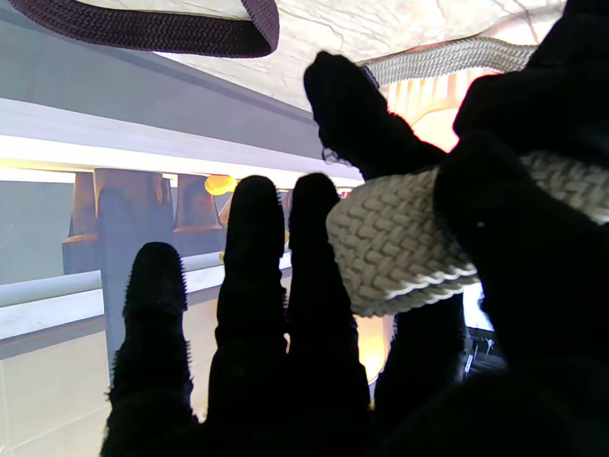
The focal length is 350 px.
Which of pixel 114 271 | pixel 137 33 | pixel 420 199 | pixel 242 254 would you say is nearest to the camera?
pixel 420 199

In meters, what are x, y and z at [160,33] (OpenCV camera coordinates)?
(-0.128, -0.174, 0.307)

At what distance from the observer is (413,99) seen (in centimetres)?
39.8

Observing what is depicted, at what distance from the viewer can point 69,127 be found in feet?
1.074

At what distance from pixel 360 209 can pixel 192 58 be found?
0.378 m

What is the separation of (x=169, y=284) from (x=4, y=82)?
0.300 meters

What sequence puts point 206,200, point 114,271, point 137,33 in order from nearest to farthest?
point 137,33, point 114,271, point 206,200

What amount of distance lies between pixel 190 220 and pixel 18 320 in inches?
7.87

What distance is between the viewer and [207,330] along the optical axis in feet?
1.531

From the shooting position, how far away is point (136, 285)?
122 millimetres

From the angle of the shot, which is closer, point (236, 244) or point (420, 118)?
point (236, 244)

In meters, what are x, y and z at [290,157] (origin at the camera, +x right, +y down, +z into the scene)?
(-0.024, -0.126, 0.616)

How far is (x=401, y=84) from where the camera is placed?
401mm

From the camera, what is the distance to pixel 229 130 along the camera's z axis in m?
0.496

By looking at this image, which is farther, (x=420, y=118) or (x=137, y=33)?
(x=420, y=118)

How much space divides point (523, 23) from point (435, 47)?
0.071 meters

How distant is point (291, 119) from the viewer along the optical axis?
0.617 meters

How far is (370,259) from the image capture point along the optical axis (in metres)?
0.087

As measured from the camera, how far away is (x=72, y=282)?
33.1 cm

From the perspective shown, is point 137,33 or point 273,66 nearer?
point 137,33

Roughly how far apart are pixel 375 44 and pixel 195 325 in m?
0.384

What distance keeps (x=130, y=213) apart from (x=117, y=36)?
172 millimetres

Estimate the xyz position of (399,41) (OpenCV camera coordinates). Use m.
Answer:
(0.084, -0.164, 0.302)
